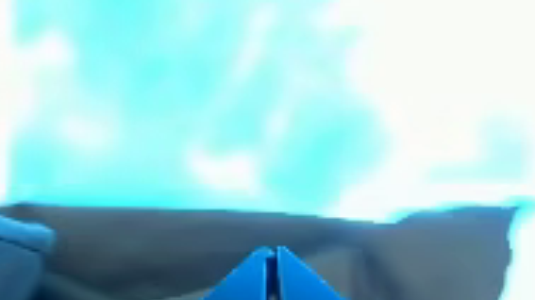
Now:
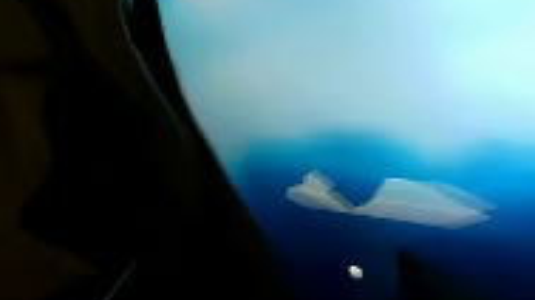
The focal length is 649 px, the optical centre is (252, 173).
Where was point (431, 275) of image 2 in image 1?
on the gripper
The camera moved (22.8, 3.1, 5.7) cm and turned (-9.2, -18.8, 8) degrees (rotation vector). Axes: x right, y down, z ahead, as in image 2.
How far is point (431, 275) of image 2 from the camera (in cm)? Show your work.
Match in image 1: it moves with the camera, so can't triangulate
Depth ~ 13.6 cm
